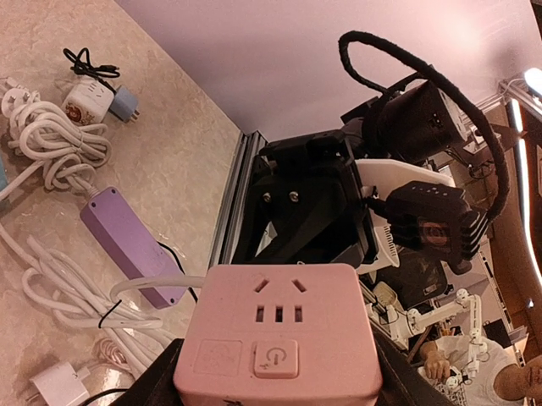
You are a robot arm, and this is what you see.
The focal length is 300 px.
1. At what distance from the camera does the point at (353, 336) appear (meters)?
About 0.082 meters
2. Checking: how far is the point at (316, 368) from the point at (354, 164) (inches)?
About 5.5 inches
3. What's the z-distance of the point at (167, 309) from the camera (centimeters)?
About 35.3 centimeters
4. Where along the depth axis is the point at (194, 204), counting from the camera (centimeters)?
About 49.1 centimeters
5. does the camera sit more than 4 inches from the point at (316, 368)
No
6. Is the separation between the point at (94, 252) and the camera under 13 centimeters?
No
